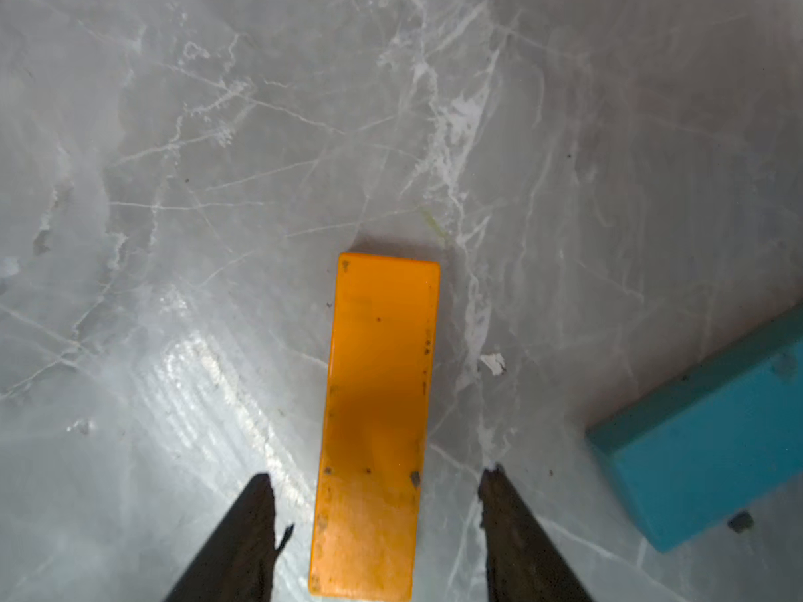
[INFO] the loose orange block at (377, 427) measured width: 28 mm
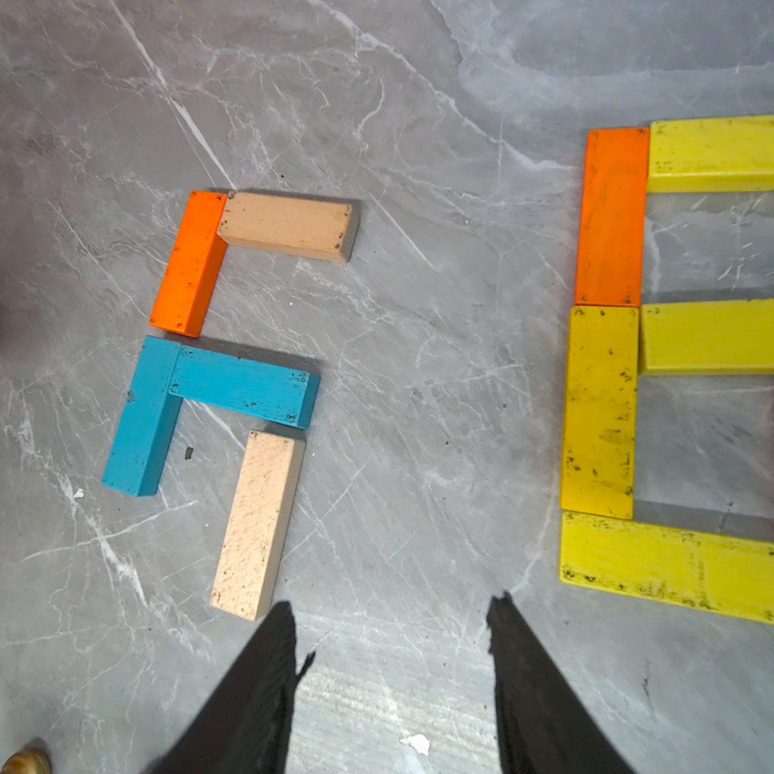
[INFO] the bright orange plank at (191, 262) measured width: 32 mm
